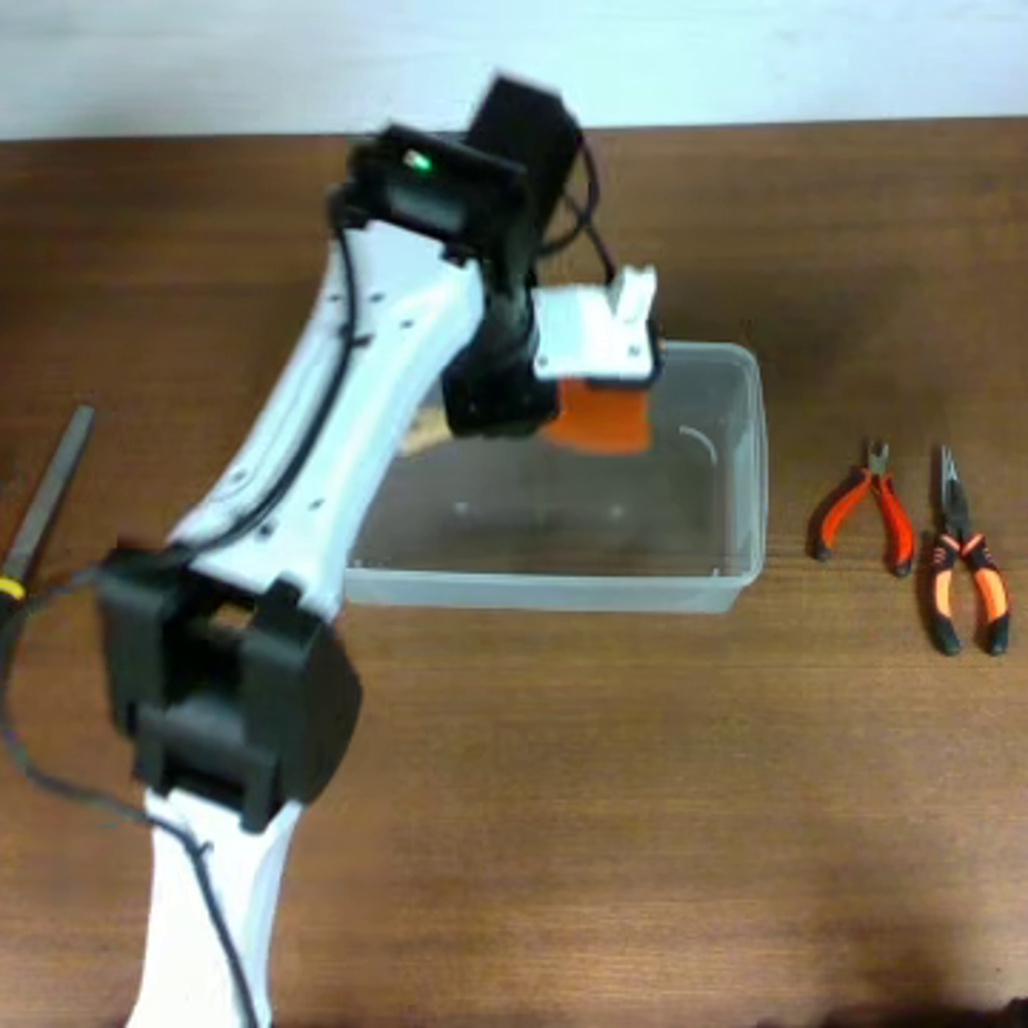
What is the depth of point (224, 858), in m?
0.58
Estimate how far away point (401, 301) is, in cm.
56.3
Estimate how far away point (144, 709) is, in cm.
55.2
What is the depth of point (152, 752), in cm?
56.1
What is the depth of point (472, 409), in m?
0.76
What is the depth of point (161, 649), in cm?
51.8
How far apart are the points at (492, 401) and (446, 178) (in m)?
0.19
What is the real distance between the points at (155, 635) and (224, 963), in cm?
19.6
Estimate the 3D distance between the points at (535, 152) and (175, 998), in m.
0.46
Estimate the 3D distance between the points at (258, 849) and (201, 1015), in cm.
11.9
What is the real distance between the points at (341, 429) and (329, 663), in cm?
9.6
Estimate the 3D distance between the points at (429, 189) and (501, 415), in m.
0.19
